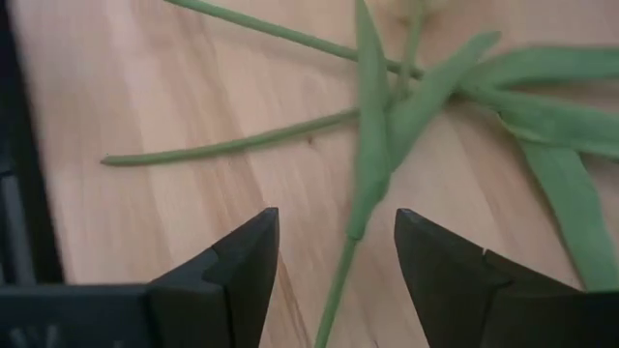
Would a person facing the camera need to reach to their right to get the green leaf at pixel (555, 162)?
no
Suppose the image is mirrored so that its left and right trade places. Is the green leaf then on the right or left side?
left
